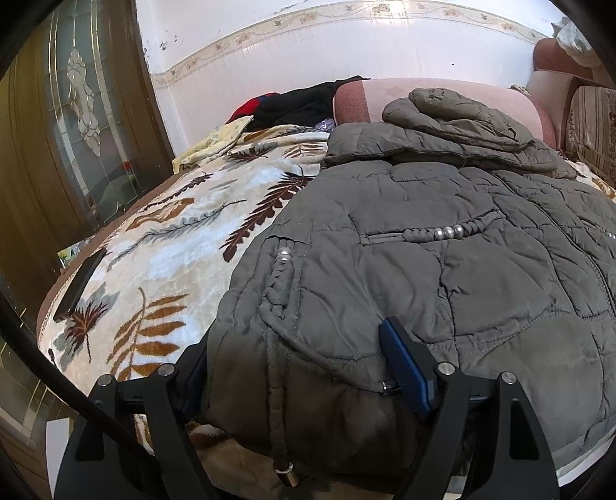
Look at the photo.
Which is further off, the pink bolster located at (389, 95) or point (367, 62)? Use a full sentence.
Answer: Of the pink bolster located at (389, 95) and point (367, 62), the one farther from the camera is point (367, 62).
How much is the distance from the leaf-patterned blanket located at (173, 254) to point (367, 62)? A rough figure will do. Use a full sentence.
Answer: The distance from the leaf-patterned blanket located at (173, 254) to point (367, 62) is 947 millimetres.
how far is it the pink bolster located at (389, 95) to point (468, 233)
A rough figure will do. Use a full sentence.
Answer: The 3D distance between the pink bolster located at (389, 95) and point (468, 233) comes to 604 millimetres.
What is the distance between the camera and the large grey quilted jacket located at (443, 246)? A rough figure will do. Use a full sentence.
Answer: The distance between the lens and the large grey quilted jacket located at (443, 246) is 137 millimetres.
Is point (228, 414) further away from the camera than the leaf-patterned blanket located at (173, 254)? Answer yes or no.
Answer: No
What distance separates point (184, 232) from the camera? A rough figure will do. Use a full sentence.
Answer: The distance between the camera and point (184, 232) comes out to 300 millimetres.
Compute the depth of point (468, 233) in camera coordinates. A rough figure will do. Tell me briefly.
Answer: Point (468, 233) sits 147 millimetres from the camera.
